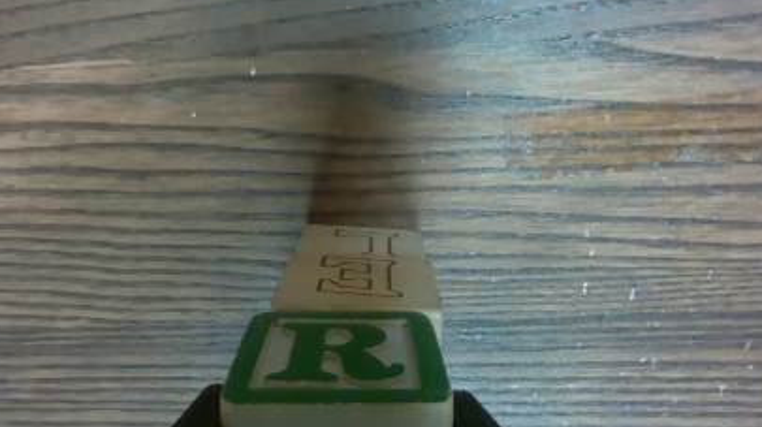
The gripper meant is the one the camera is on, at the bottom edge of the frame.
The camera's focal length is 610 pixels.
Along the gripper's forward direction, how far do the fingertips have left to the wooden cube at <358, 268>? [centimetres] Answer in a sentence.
Ignoring sideways offset, the wooden cube at <358, 268> is ahead of the fingertips along the tool axis by 3.6 centimetres.
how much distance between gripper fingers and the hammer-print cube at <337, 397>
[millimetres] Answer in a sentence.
The distance separating the hammer-print cube at <337, 397> from the fingertips is 18 millimetres.
